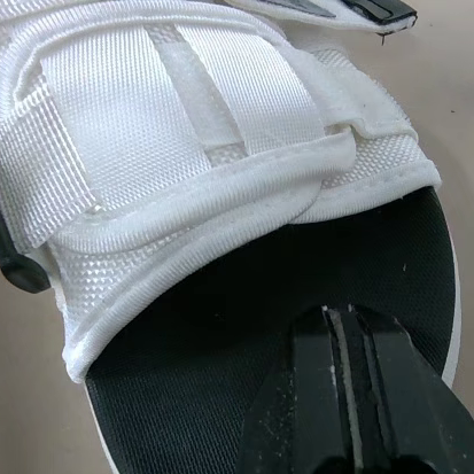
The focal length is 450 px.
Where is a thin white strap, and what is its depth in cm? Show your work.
Location: (122, 111)
Opposite edges: (71, 134), (175, 91)
Span in the image = √((175 − 71)² + (134 − 91)²) = 113 px
Actual span ≈ 2.1 cm
Distance from the camera = focal length × actual span ÷ span in the image = 450 × 2.1 ÷ 113 = 8.4 cm
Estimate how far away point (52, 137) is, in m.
0.083
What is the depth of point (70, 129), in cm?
8.3
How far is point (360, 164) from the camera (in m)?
0.100
